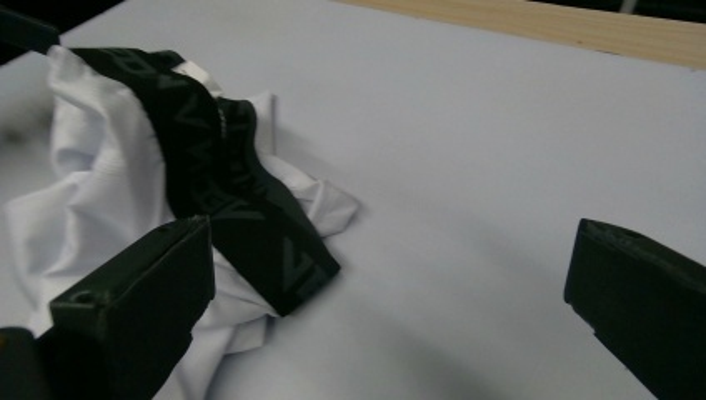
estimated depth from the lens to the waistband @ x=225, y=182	199 millimeters
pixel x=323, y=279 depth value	170 millimeters
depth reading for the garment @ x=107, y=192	147 millimeters
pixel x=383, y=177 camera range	213 millimeters
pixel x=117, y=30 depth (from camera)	435 millimeters
